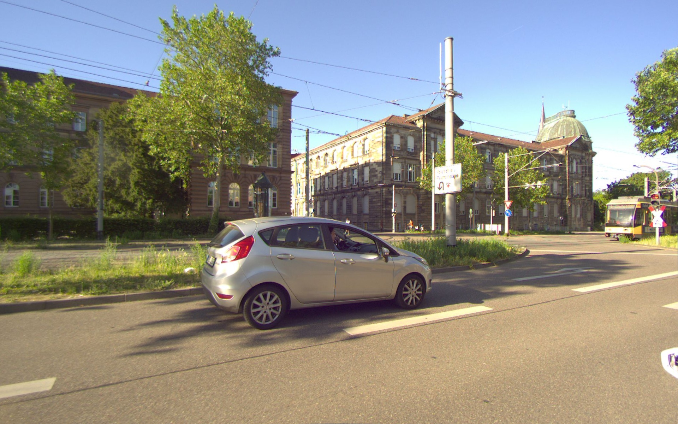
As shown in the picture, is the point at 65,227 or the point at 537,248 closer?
the point at 537,248

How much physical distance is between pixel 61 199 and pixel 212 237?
5009cm

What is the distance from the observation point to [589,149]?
78.9 meters

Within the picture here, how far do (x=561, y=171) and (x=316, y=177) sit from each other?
51.4m

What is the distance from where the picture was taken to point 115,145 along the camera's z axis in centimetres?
3465

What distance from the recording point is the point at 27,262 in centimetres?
733

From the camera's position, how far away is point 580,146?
2992 inches

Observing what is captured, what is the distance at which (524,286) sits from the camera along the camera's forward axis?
7607 mm

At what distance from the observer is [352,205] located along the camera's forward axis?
58628 millimetres

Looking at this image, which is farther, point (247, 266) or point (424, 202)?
point (424, 202)

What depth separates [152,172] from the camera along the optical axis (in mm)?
33722

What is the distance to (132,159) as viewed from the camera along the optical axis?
107 feet

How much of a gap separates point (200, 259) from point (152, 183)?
38.0 metres

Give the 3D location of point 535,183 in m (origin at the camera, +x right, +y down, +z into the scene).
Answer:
(23.98, -3.72, 42.93)

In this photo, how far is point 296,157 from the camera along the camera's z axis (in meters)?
79.2

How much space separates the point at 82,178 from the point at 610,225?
52.5 metres

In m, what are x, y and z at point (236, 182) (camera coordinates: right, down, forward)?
(-11.95, -3.51, 39.39)

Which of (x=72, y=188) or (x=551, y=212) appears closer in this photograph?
(x=72, y=188)

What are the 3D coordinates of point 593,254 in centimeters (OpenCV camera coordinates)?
(1026, 158, 1418)

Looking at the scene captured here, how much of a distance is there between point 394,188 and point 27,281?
47.4 m

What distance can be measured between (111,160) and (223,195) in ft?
35.1

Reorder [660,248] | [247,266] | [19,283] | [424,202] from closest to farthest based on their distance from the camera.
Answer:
[247,266] → [19,283] → [660,248] → [424,202]

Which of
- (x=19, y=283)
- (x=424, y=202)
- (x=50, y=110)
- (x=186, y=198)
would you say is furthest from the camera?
(x=424, y=202)
